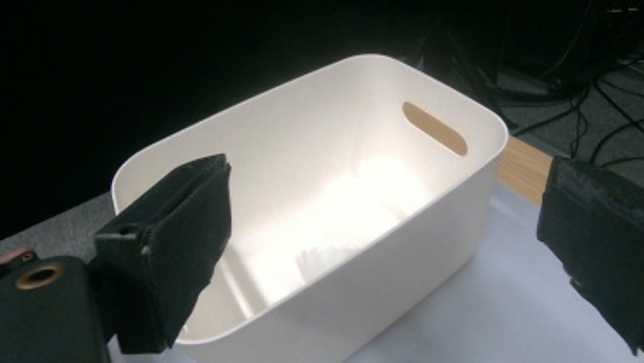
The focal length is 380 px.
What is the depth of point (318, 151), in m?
0.399
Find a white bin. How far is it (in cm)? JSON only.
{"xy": [363, 149], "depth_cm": 42.4}
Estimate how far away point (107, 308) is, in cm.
6.5
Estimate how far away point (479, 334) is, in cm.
30.2
